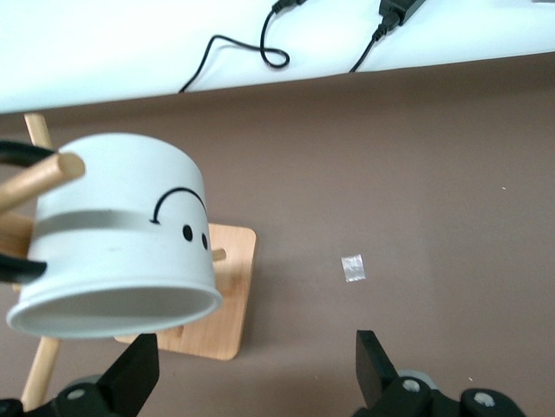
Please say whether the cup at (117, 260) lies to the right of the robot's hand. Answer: No
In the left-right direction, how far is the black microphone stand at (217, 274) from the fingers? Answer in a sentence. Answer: The camera can't see the black microphone stand from here.
